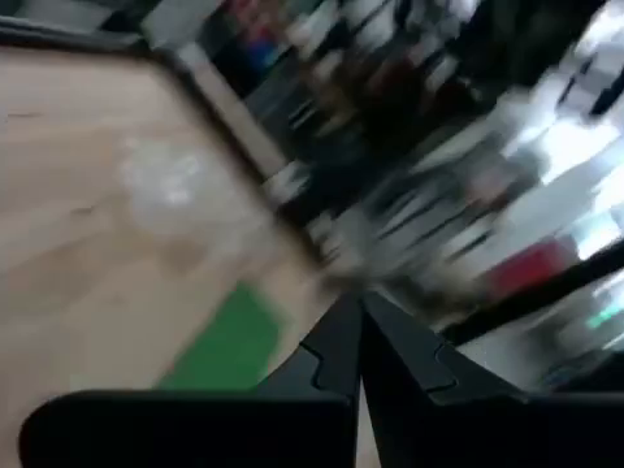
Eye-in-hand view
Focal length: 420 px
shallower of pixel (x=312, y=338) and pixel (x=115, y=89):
pixel (x=312, y=338)
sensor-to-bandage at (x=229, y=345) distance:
46.5 cm
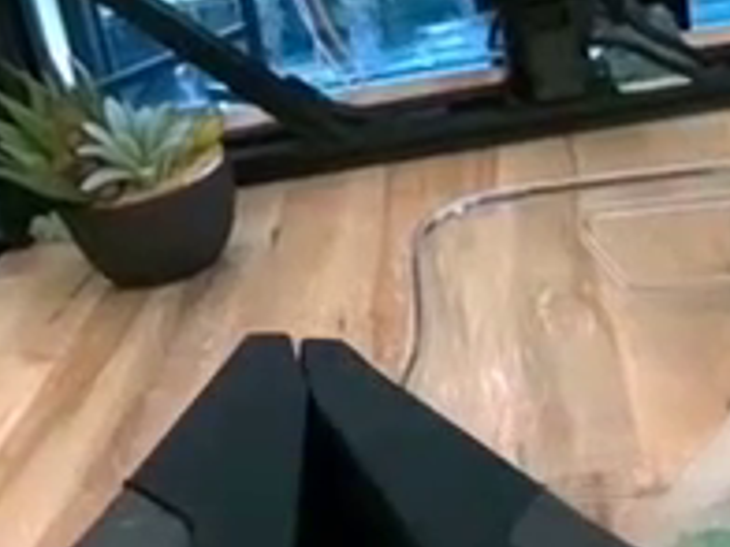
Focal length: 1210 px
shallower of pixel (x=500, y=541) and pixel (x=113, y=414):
pixel (x=500, y=541)
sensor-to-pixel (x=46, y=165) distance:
62.4 cm
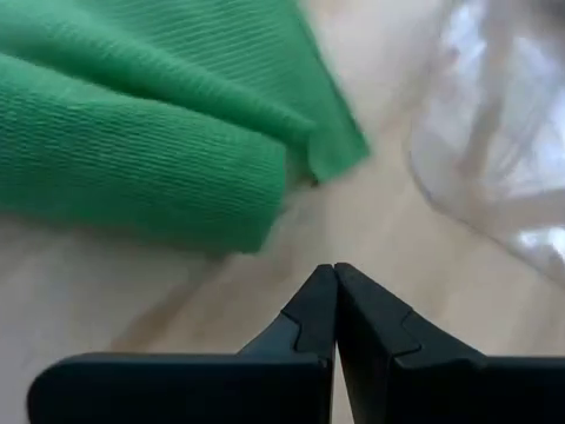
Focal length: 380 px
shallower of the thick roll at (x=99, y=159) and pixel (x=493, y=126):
the thick roll at (x=99, y=159)
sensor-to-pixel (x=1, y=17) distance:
12.4 cm
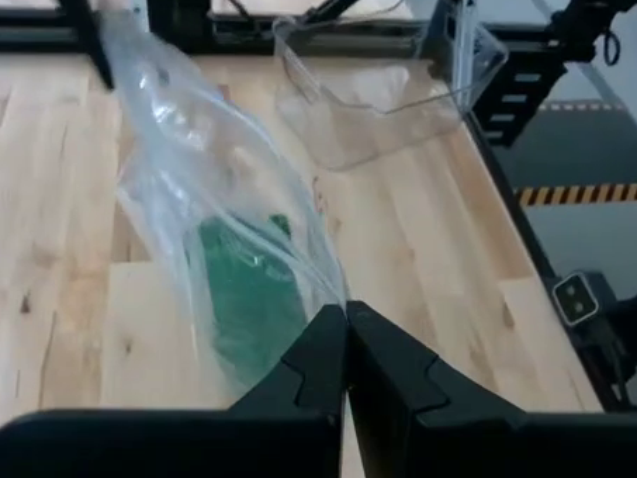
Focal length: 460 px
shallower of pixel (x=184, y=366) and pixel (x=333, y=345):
pixel (x=333, y=345)
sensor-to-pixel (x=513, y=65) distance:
74.2 cm
